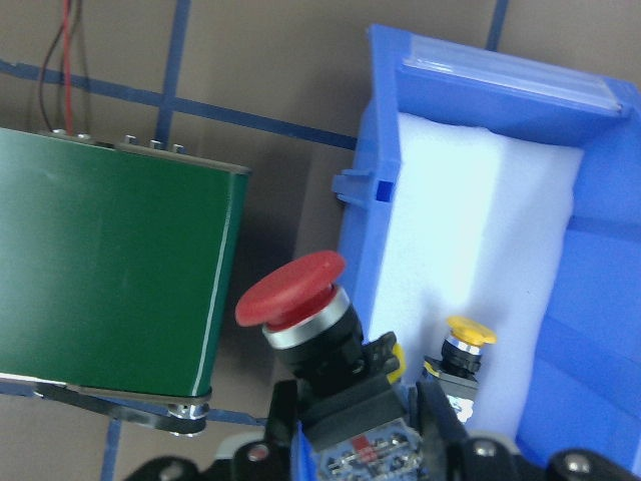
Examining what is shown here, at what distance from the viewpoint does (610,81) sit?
33.3cm

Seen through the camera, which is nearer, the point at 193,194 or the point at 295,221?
the point at 193,194

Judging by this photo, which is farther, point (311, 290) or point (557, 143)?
point (557, 143)

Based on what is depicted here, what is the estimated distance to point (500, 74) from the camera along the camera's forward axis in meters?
0.308

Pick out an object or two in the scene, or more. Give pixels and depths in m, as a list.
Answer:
- yellow button (463,345): 0.339 m
- red button (299,301): 0.150 m
- foam (481,200): 0.356 m

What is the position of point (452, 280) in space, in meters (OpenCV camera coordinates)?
(0.101, 0.031, 0.363)

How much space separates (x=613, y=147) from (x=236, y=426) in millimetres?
362

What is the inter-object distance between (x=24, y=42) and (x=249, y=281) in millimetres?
233

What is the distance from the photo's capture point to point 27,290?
0.924 feet

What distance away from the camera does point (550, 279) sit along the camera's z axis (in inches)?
14.66

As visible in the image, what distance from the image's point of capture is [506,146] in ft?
1.152

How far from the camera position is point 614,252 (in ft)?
1.049

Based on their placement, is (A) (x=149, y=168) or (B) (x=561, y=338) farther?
(B) (x=561, y=338)

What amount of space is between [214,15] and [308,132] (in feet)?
0.351

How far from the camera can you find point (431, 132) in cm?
34.1

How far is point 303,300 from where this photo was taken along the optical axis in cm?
15.0

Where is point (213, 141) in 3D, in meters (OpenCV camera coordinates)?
(-0.082, -0.074, 0.350)
